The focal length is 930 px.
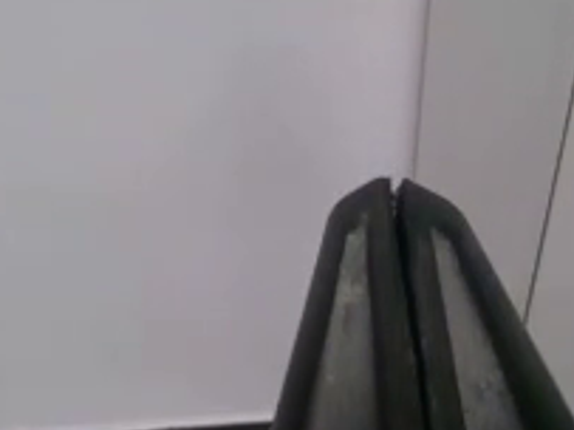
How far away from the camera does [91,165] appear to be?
33.62 inches

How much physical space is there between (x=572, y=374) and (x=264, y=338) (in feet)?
1.381

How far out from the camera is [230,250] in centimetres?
93.4

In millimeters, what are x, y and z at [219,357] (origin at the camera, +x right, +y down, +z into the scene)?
(-78, 160, 1023)

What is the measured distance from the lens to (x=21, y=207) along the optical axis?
0.870 m

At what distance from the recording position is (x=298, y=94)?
33.03 inches

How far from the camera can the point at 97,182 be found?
34.13 inches

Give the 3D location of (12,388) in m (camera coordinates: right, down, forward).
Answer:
(-0.302, 0.191, 1.005)

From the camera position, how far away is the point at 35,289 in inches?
36.65

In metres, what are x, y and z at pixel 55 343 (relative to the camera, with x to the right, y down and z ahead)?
(-0.248, 0.137, 0.975)

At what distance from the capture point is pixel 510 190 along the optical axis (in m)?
0.623

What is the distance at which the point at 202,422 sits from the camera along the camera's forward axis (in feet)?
3.543

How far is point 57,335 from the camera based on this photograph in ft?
3.185
